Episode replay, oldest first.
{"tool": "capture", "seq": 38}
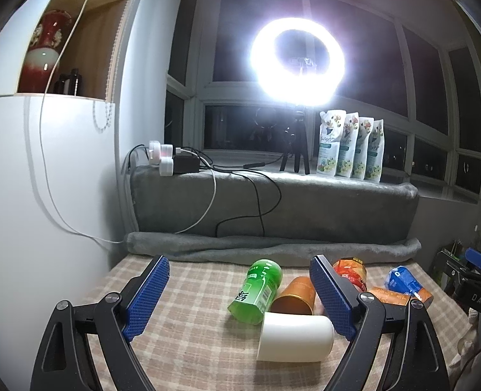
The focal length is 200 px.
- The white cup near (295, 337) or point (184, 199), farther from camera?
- Point (184, 199).
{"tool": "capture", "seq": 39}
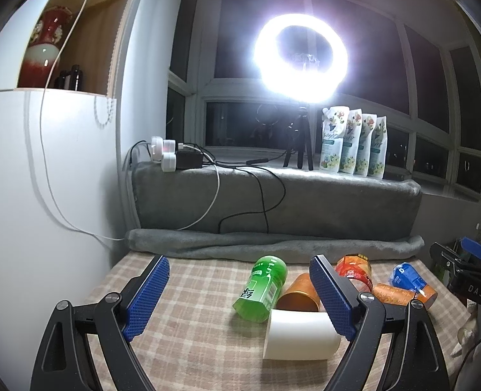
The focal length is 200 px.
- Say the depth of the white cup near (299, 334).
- 182 mm.
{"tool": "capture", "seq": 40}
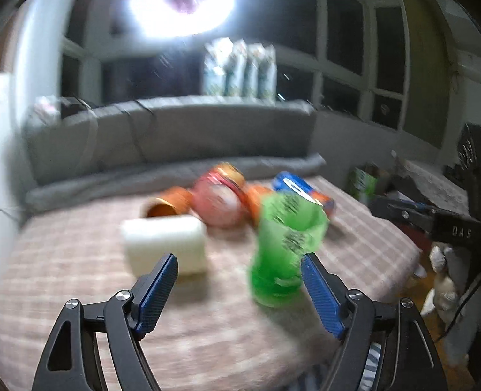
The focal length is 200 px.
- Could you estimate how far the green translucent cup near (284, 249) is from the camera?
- 155 mm.
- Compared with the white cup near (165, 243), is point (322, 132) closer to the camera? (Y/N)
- N.
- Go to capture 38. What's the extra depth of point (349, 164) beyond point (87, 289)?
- 267 mm.
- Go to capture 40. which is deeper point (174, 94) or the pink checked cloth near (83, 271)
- Point (174, 94).
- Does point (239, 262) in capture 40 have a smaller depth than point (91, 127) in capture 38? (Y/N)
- Y.
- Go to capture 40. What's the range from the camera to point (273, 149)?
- 544 mm.
